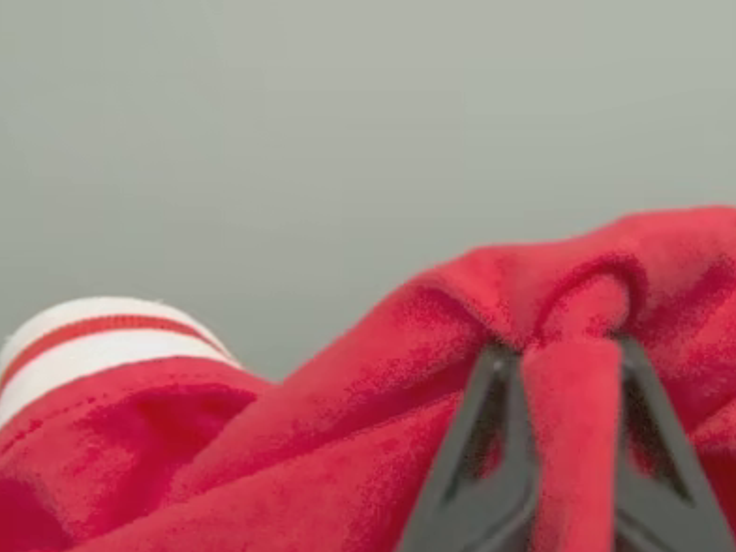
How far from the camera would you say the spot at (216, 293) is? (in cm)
I'd say 75.8 cm.
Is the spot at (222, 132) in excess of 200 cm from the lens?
nope
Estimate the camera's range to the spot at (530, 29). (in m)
That's 0.654 m.
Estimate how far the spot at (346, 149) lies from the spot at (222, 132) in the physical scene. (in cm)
Somewhere around 8.7 cm.
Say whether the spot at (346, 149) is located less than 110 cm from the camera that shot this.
yep
